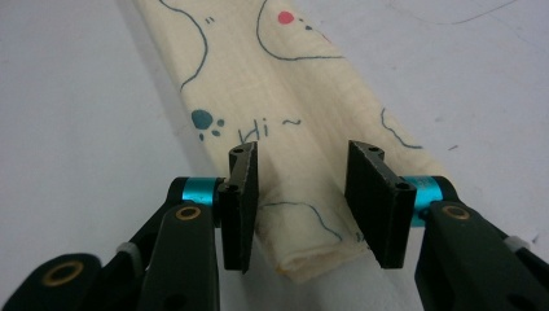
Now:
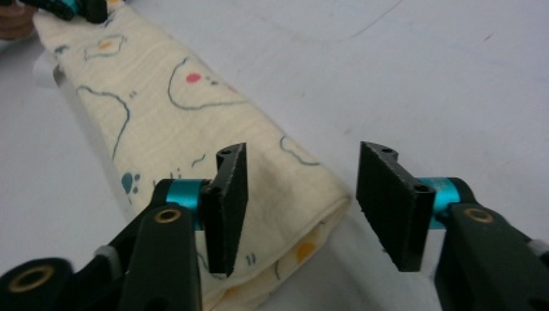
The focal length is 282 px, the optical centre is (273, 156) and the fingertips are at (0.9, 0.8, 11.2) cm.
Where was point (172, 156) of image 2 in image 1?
[258, 104]
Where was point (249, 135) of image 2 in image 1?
[349, 103]
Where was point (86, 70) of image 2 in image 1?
out of view
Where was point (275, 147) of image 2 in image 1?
[375, 122]
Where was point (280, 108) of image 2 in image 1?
[368, 74]
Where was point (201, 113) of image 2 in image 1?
[295, 67]
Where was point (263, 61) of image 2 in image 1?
[352, 20]
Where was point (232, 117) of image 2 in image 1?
[330, 77]
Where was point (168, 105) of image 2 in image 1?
[257, 48]
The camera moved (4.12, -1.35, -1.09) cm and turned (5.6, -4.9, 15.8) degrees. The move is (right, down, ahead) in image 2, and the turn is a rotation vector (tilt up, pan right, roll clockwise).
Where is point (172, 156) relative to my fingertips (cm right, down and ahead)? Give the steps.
Match in image 1: (258, 104)
Lens distortion: small
Without the rotation = (258, 104) rotated by (-5.6, 4.9, -15.8) degrees = (272, 135)
Shift in x = 272 - 172 = 100 px
Pixels from centre = 272 - 273 = -1 px
Depth = (focal length * move right - pixels from centre * move ahead) / shift = (282 * 4.12 - (-1) * (-1.09)) / 100 = (1161.84 - 1.09) / 100 = 1160.75 / 100 = 11.6 cm
Right of the camera = (x - centre x) * depth / focal length = (172 - 273) * 11.6 / 282 = -4.2 cm
Down from the camera = (y - centre y) * depth / focal length = (156 - 156) * 11.6 / 282 = 0.0 cm
Offset = (right, down, depth) - fingertips = (-4.2, 0.0, 11.6) - (0.9, 0.8, 11.2) = (-5.1, -0.8, 0.4) cm
Between the fingers? no
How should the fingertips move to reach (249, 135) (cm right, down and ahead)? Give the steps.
Match in image 1: (349, 103)
Lens distortion: small
Without the rotation = (349, 103) rotated by (-5.6, 4.9, -15.8) degrees = (360, 108)
Shift in x = 360 - 249 = 111 px
Pixels from centre = 360 - 273 = 87 px
Depth = (focal length * move right - pixels from centre * move ahead) / shift = (282 * 4.12 - 87 * (-1.09)) / 111 = (1161.84 - (-94.83)) / 111 = 1256.67 / 111 = 11.3 cm
Right of the camera = (x - centre x) * depth / focal length = (249 - 273) * 11.3 / 282 = -1.0 cm
Down from the camera = (y - centre y) * depth / focal length = (135 - 156) * 11.3 / 282 = -0.8 cm
Offset = (right, down, depth) - fingertips = (-1.0, -0.8, 11.3) - (0.9, 0.8, 11.2) = (-1.9, -1.6, 0.1) cm
Between the fingers? maybe
